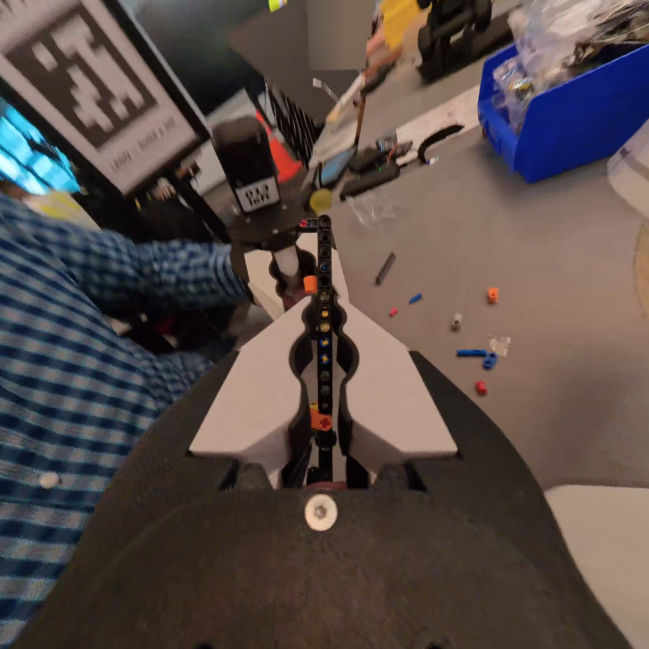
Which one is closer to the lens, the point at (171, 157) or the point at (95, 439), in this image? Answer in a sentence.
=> Measured from the camera, the closer of the point at (171, 157) and the point at (95, 439) is the point at (95, 439).
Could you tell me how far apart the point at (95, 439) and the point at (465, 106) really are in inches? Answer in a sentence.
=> Taking depth into account, the point at (95, 439) and the point at (465, 106) are 35.2in apart.
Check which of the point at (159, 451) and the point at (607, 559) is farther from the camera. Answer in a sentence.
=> Comparing the point at (159, 451) with the point at (607, 559), the object at greater depth is the point at (607, 559).
